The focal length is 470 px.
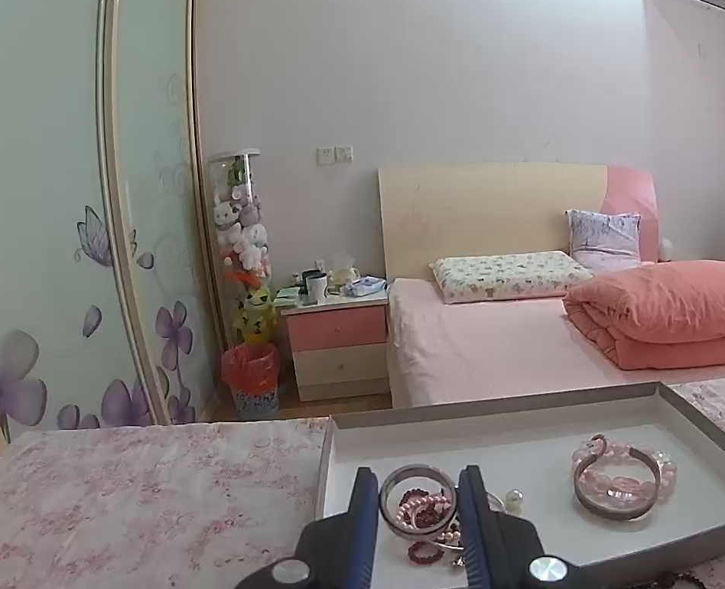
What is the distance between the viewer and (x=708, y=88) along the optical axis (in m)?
2.10

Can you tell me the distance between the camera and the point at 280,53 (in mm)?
2138

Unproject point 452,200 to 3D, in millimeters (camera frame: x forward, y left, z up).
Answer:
(2227, -424, 461)

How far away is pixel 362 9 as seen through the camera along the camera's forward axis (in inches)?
82.18

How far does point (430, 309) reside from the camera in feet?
6.04

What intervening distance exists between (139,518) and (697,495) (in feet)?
1.48

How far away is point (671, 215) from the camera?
2284mm

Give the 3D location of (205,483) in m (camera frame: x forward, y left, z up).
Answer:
(0.374, 0.143, -0.160)

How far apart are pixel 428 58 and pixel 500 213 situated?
878 millimetres

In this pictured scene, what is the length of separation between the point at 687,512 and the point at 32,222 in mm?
1393

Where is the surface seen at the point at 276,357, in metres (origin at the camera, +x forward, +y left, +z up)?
(2.075, 0.388, -0.275)

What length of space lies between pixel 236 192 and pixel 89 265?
90.9 cm

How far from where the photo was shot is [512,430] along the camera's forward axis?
0.40 metres

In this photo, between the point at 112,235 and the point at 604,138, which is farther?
the point at 604,138

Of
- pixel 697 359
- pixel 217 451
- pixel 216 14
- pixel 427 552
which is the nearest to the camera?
pixel 427 552

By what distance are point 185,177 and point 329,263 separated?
84.1 centimetres

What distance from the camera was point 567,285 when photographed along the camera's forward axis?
183.8 cm

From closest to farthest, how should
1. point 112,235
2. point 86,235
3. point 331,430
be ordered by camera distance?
point 331,430 → point 86,235 → point 112,235

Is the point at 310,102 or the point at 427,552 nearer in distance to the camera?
the point at 427,552

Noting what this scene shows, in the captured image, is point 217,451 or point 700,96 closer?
point 217,451

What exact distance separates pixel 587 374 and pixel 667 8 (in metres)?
2.46

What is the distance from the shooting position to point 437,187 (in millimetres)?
2221

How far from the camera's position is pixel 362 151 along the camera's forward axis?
225.2 centimetres
